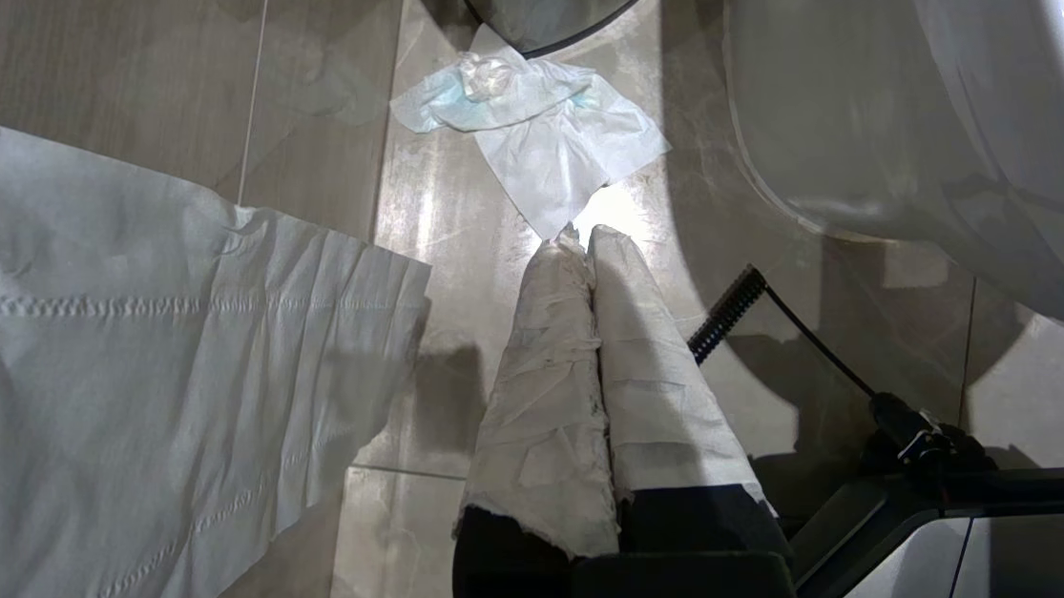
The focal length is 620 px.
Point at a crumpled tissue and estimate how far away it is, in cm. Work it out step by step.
Location: (534, 124)
Opposite edges: (454, 62), (606, 185)
Span in the image = √((606 − 454)² + (185 − 62)²) = 196 px
Physical span ≈ 19.7 cm
Distance = focal length × physical span ÷ span in the image = 620 × 19.7 ÷ 196 = 62.3 cm
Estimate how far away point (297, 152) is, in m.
0.430
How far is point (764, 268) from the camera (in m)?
0.628
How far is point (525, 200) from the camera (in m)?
0.630
